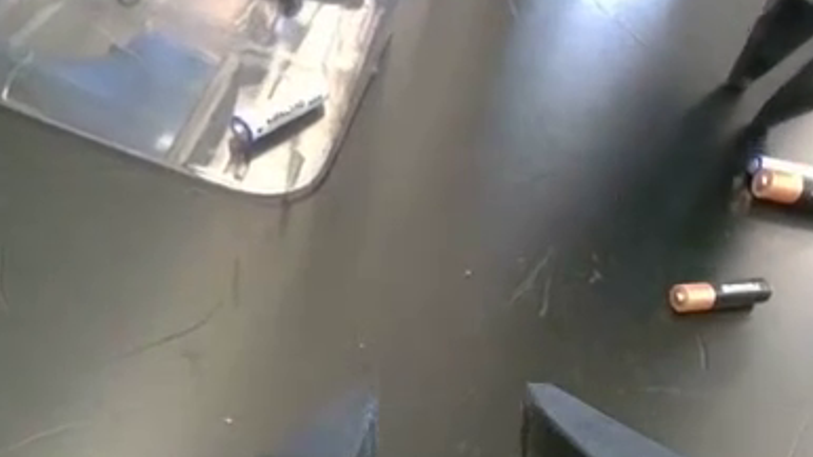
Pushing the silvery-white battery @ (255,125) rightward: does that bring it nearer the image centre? Yes.
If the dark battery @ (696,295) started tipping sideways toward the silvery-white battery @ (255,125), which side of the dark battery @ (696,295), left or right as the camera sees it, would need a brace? Left.
